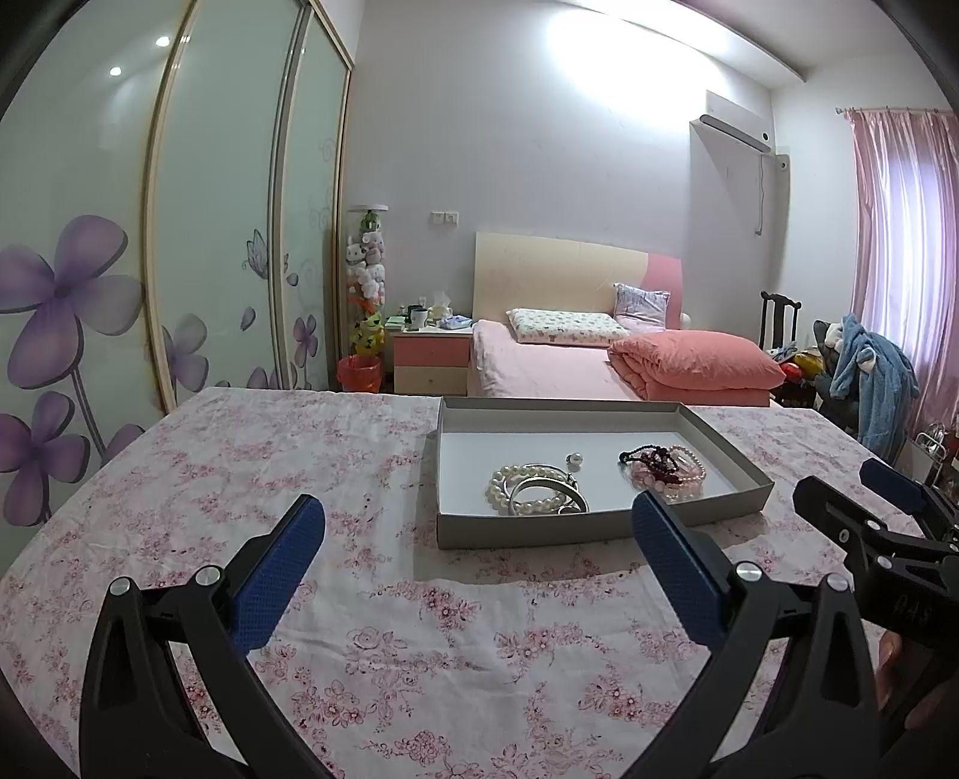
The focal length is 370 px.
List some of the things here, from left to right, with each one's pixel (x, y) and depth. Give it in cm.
- red trash bin: [361, 373]; 197.0 cm
- pink nightstand: [429, 360]; 208.6 cm
- gray tray: [477, 437]; 41.3 cm
- white patterned pillow: [530, 326]; 194.3 cm
- silver bangle: [578, 504]; 29.7 cm
- white patterned pillow: [638, 310]; 220.5 cm
- pink folded quilt: [700, 367]; 121.8 cm

